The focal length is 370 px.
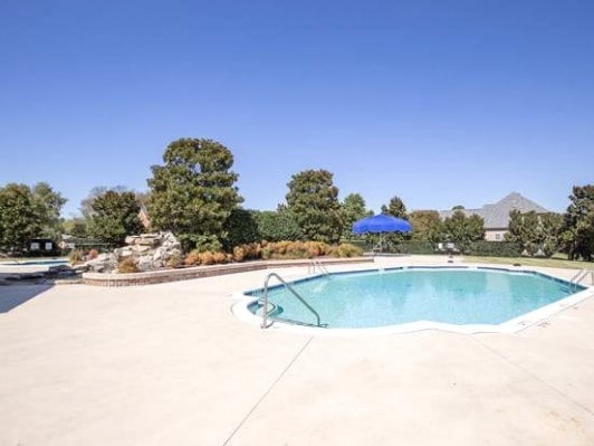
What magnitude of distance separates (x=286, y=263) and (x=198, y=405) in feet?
55.1

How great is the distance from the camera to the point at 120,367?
4.86 m

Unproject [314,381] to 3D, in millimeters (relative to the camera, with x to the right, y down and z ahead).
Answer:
(201, 1837, 4323)

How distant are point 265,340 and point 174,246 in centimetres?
1170

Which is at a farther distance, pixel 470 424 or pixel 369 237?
pixel 369 237

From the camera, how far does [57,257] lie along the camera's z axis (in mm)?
29124

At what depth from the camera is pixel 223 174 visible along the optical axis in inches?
759

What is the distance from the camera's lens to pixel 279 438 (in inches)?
121

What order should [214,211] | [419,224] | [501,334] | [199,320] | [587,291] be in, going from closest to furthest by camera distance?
[501,334]
[199,320]
[587,291]
[214,211]
[419,224]

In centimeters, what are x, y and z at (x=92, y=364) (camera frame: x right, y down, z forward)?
(-270, 187, 494)

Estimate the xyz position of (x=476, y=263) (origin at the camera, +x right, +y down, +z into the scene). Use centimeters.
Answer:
(1122, 252, 2326)

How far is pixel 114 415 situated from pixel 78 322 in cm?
470

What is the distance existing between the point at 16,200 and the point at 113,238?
7710 millimetres

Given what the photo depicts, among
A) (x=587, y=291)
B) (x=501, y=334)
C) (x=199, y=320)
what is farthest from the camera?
(x=587, y=291)

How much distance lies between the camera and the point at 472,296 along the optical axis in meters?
13.8

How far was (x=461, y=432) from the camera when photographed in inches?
124

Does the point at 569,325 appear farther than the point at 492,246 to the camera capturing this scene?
No

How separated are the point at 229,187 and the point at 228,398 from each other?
16.5 metres

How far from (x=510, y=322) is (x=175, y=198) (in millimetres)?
15361

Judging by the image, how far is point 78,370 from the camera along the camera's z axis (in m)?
4.72

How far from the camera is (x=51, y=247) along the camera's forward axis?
30150 millimetres

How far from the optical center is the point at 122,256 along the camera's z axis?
16524 millimetres

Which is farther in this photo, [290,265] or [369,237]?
[369,237]
